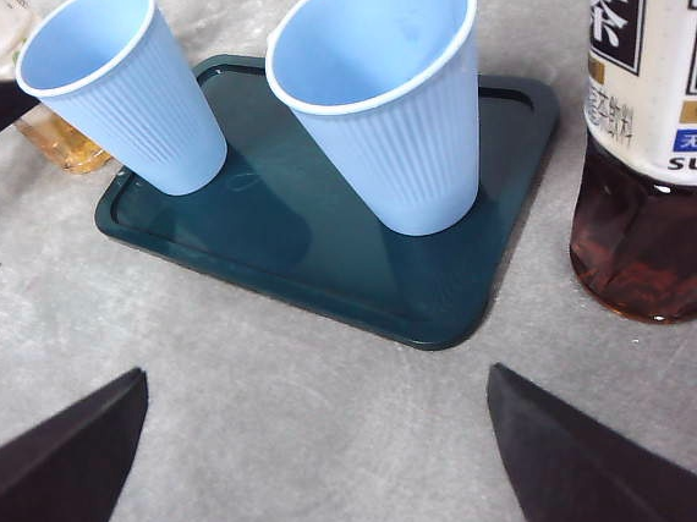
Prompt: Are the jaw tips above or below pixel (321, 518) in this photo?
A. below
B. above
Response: B

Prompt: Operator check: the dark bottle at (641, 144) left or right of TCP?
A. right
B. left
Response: A

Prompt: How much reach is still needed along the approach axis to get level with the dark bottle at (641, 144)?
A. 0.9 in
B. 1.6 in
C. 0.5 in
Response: B

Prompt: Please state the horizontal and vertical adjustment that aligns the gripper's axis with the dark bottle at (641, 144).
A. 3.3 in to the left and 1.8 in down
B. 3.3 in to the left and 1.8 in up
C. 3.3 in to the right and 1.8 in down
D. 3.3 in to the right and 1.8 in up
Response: D

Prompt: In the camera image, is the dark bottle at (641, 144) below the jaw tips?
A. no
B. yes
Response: A

